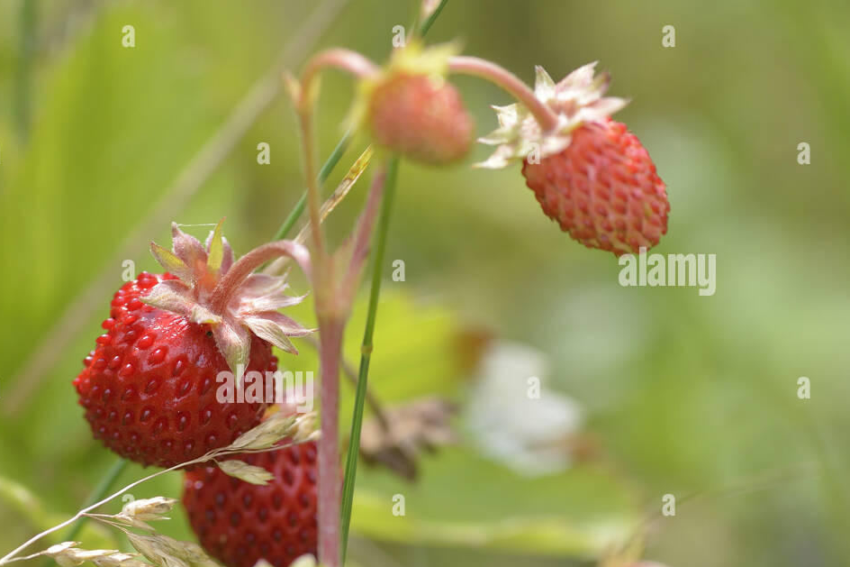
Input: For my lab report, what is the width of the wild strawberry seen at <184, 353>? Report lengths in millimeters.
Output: I'd put it at 12 mm.
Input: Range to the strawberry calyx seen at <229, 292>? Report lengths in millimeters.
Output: Roughly 102 mm from the viewpoint.
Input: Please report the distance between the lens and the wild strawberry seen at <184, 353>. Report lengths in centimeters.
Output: About 10.3 cm from the camera.
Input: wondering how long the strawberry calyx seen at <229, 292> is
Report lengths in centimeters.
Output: Best guess, 1.1 cm.
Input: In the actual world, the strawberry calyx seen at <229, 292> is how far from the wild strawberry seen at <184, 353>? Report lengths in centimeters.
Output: Straight line: 0.5 cm.
